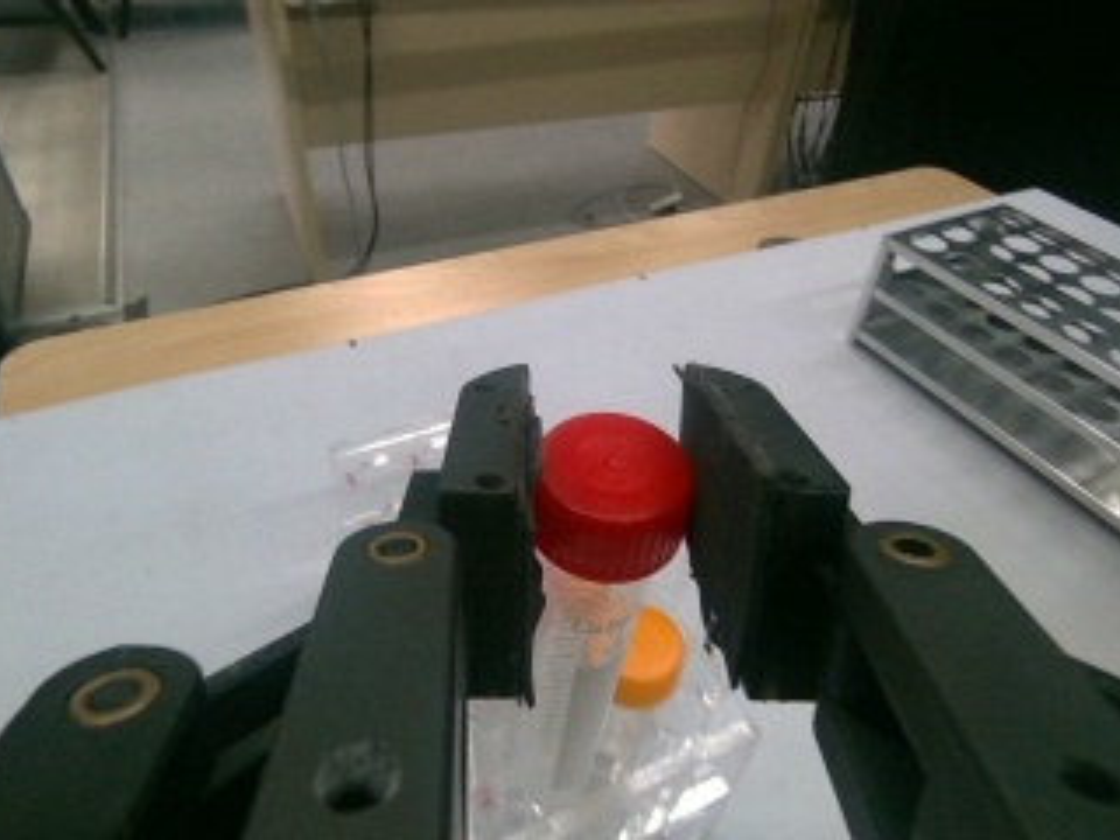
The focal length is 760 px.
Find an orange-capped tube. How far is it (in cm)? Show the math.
Pixel: (649, 659)
Edges: (638, 708), (668, 618)
Size in the image = sqrt((668 - 638)^2 + (708 - 618)^2) = 95 px
Physical size ≈ 2.0 cm
Depth = focal length * physical size / size in the image = 760 * 2.0 / 95 = 16.0 cm
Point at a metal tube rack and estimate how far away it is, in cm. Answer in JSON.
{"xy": [1079, 376], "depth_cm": 36.9}
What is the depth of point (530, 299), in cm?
52.5
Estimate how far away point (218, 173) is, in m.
2.198
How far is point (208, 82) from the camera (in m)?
2.766
